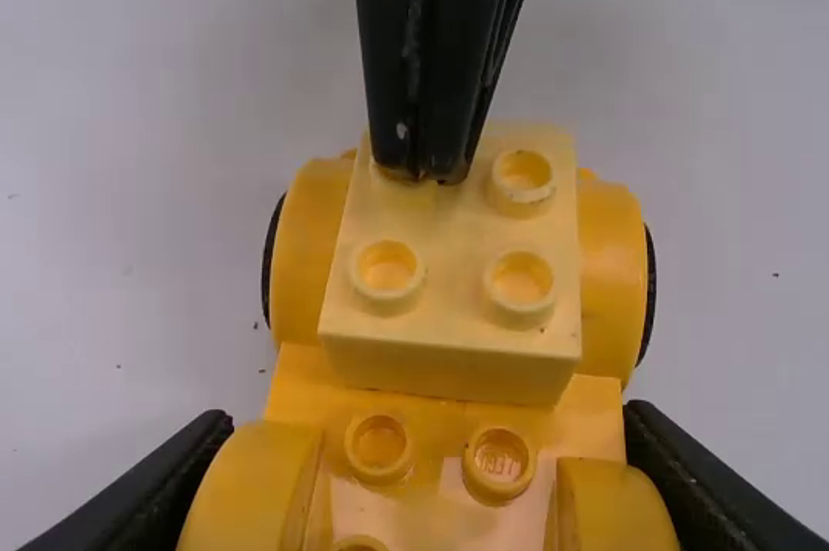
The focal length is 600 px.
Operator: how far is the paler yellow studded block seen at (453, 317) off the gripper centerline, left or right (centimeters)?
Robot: Right 0.3 centimeters
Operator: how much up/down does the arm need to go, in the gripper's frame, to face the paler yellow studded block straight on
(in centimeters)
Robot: Up 3.1 centimeters
